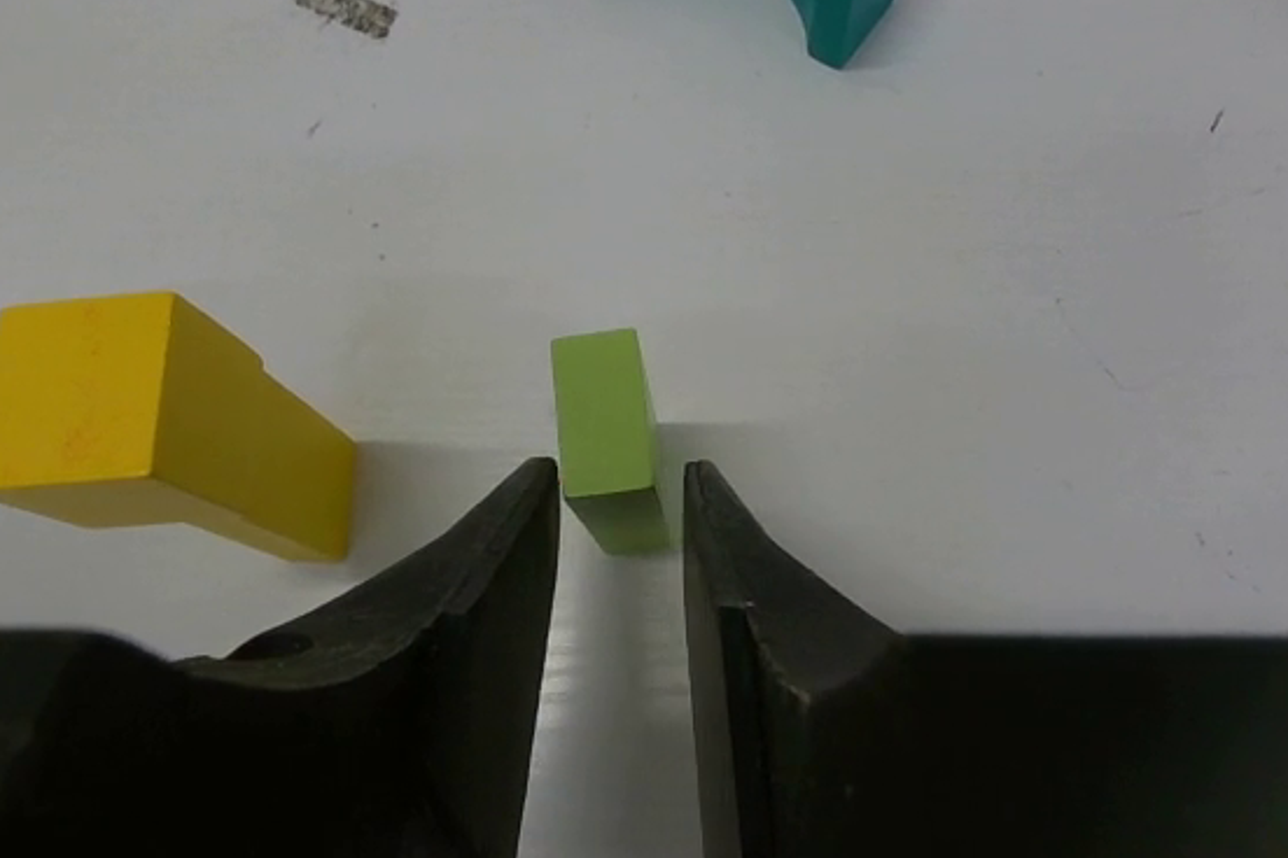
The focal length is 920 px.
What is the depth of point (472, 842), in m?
0.084
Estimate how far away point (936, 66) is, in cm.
20.7
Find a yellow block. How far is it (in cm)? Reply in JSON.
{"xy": [127, 413], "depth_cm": 11.2}
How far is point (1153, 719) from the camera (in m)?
0.032
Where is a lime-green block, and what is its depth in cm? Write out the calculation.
Position in the image: (610, 432)
Edge pixels: (560, 450), (653, 438)
Size in pixels = √((653 - 560)² + (450 - 438)²) = 94 px
True size ≈ 1.3 cm
Depth = focal length × true size / size in pixels = 920 × 1.3 / 94 = 12.7 cm
